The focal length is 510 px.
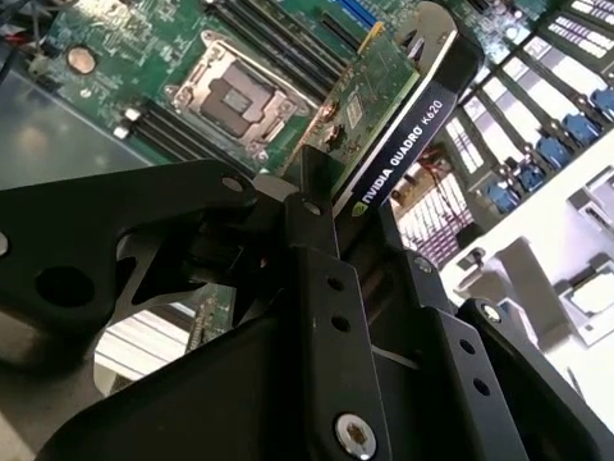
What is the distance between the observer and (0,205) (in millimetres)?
75

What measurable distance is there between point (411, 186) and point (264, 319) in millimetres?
359

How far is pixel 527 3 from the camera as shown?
0.36 metres

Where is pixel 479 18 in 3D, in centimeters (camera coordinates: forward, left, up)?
(36.6, -12.9, 15.9)

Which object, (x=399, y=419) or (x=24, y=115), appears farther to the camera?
(x=24, y=115)

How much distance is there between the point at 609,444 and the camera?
82mm

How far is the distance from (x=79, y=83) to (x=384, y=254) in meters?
0.37

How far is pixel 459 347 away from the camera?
87mm

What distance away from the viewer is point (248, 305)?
10.9 cm

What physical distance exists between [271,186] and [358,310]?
0.05m

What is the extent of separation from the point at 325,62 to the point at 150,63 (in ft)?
0.45

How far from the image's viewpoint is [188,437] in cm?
6.2

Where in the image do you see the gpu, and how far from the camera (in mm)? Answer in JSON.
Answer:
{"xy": [404, 92], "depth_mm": 117}

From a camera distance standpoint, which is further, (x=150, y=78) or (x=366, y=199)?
(x=150, y=78)

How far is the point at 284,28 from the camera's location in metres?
0.37

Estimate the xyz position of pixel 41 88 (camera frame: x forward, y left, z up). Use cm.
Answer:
(40.4, 21.4, 11.4)

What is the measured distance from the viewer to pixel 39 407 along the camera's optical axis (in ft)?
0.21

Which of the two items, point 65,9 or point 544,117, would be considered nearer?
point 544,117
